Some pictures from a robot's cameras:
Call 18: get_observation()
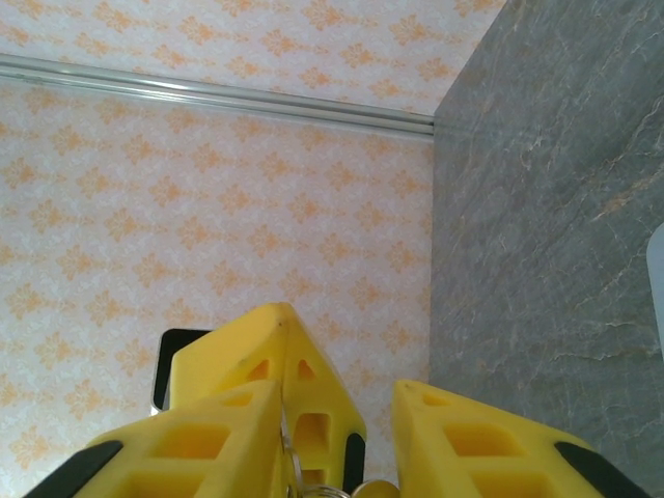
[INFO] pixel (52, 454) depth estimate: 60.8 centimeters
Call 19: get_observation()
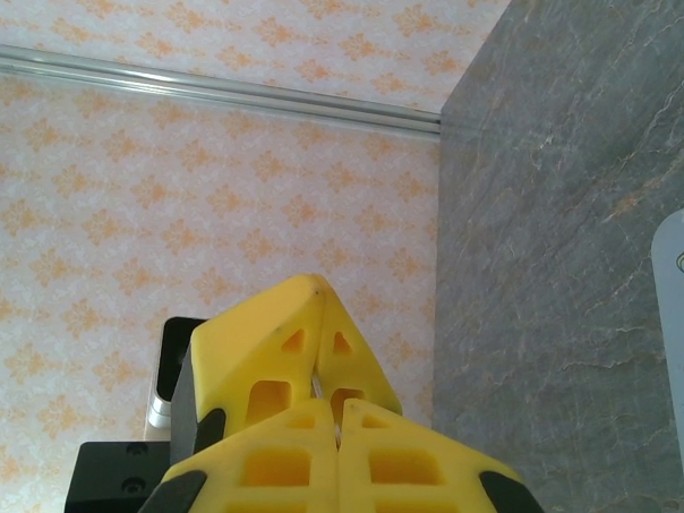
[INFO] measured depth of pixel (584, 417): 31.4 centimeters
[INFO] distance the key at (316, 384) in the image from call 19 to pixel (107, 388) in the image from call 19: 66.3 centimeters
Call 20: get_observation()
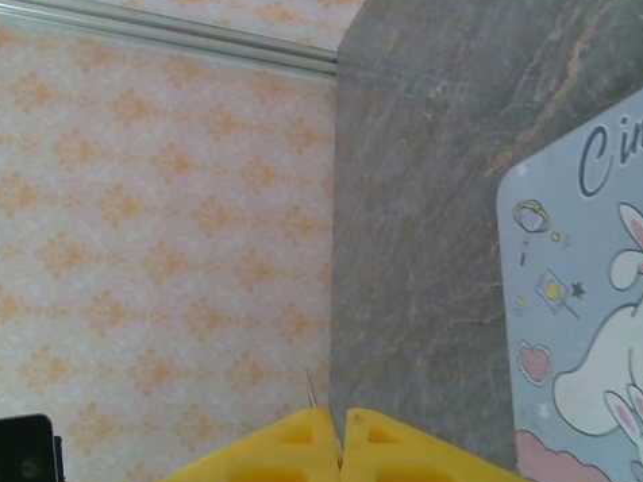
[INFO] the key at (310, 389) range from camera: 73.7 centimeters
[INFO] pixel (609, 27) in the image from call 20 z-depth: 26.6 centimeters
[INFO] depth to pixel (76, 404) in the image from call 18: 62.6 centimeters
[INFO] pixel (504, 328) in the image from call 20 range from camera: 33.1 centimeters
